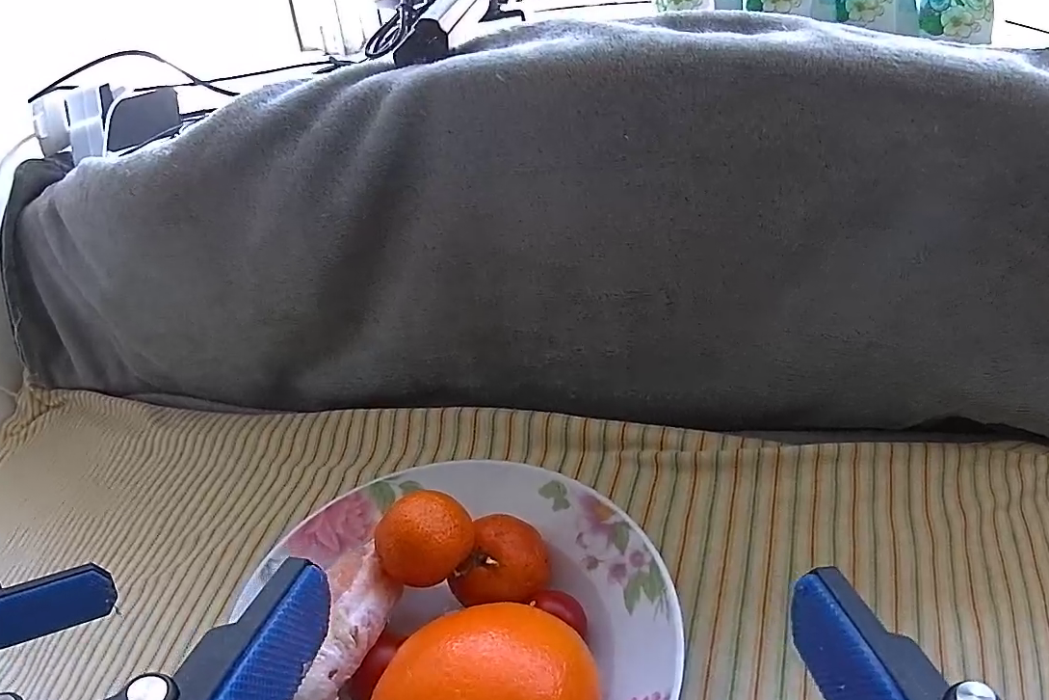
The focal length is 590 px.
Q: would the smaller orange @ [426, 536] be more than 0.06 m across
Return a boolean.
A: False
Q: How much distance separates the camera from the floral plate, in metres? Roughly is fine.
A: Roughly 0.22 m from the viewpoint.
